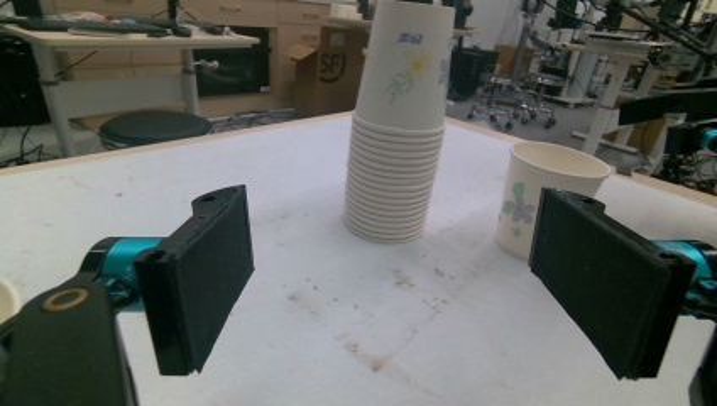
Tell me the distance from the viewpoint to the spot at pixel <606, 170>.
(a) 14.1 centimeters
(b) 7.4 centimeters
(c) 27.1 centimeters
c
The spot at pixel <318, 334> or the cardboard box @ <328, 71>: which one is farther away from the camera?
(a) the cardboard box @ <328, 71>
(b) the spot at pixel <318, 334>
a
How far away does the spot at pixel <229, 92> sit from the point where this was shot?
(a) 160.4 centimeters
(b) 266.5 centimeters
b
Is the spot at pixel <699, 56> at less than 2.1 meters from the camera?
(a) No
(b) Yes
b
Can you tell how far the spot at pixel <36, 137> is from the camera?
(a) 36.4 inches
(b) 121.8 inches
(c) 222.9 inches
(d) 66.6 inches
d
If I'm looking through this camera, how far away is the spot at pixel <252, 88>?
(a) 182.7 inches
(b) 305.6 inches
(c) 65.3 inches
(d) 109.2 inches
d
